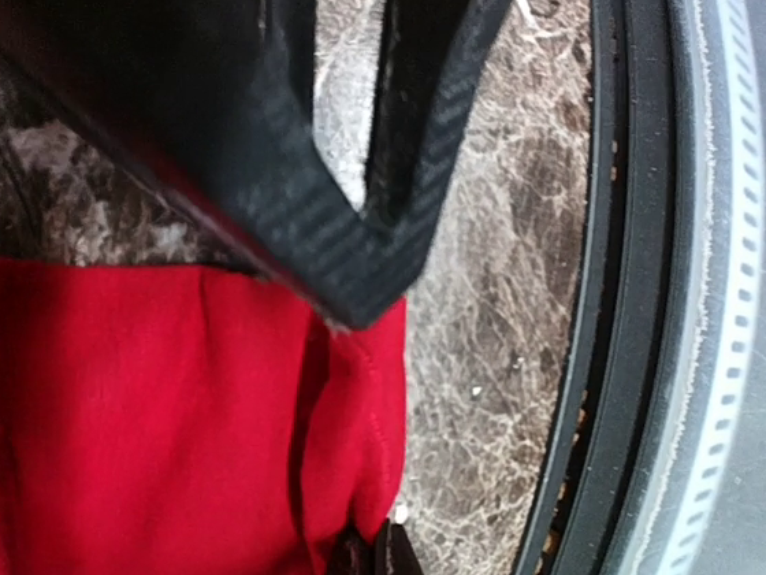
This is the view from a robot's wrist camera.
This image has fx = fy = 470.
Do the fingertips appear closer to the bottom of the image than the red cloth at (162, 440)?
Yes.
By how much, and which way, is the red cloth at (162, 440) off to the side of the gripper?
Approximately 1.5 inches to the left.
